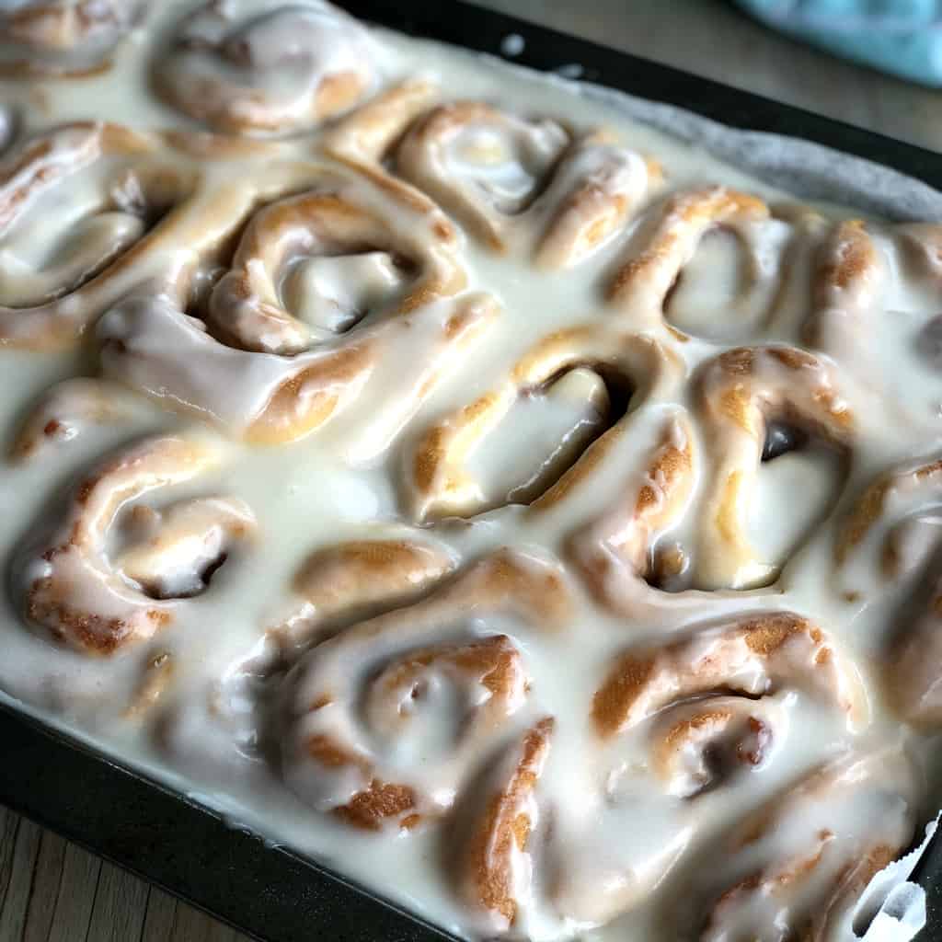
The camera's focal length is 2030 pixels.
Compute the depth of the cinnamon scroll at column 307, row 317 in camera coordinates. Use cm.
53.3
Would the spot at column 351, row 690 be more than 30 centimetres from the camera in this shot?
Yes
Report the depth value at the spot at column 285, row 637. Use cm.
47.7
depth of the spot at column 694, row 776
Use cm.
45.9
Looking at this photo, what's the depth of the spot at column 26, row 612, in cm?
47.6
